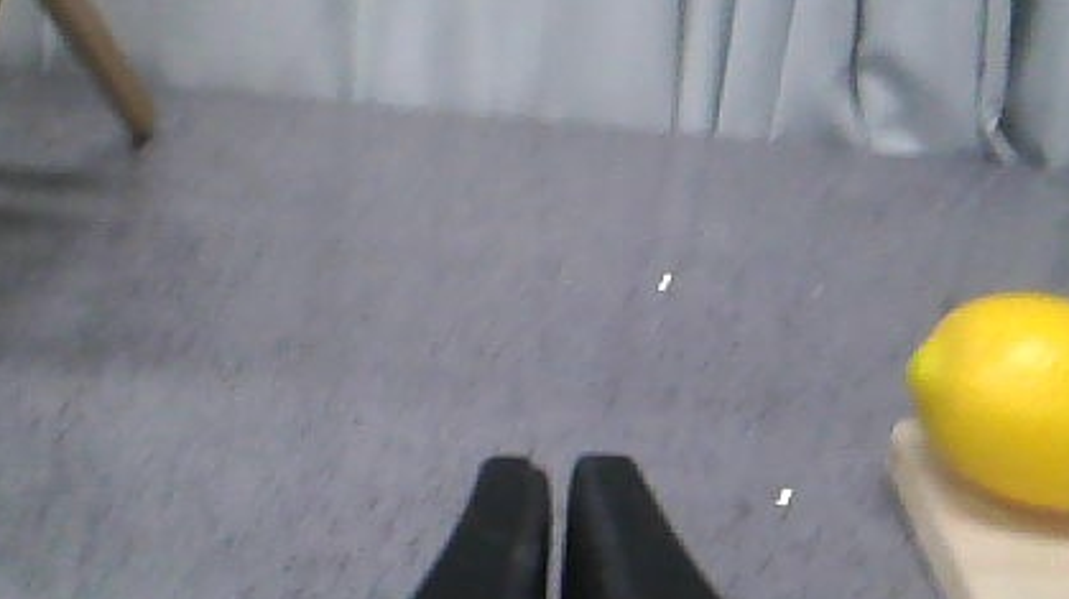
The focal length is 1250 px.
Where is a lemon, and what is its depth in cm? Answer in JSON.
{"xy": [1052, 404], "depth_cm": 37.2}
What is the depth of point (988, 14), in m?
0.711
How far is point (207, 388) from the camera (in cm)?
45.7
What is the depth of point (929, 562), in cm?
39.7
